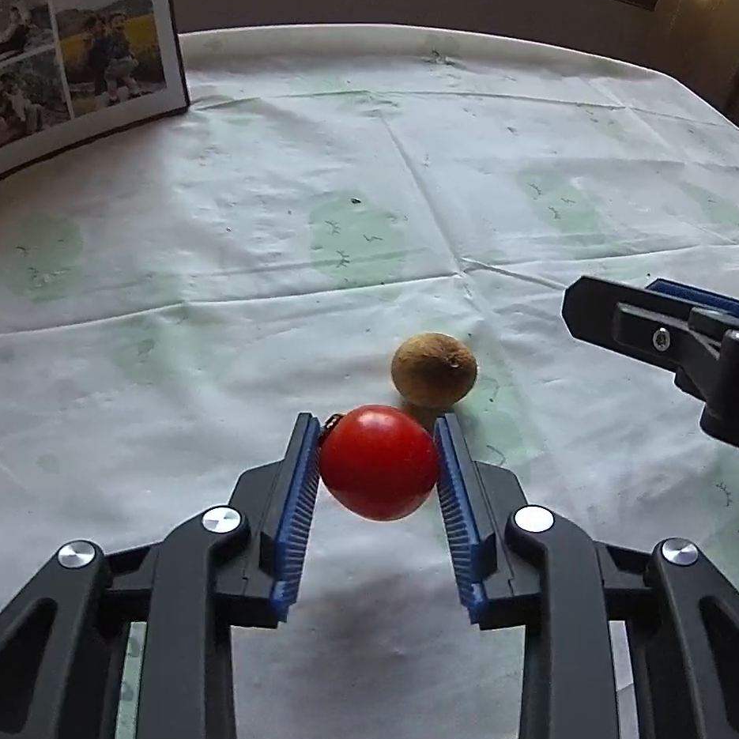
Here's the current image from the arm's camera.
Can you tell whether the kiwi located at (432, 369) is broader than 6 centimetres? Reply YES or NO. NO
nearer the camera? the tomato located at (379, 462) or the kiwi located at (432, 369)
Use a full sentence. Between the kiwi located at (432, 369) and the tomato located at (379, 462), the nearer to the camera turns out to be the tomato.
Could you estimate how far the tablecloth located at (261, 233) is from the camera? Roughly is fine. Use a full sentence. The tablecloth located at (261, 233) has a depth from the camera of 0.22 metres.
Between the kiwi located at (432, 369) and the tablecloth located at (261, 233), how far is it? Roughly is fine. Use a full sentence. The actual distance between the tablecloth located at (261, 233) and the kiwi located at (432, 369) is close to 0.11 metres.
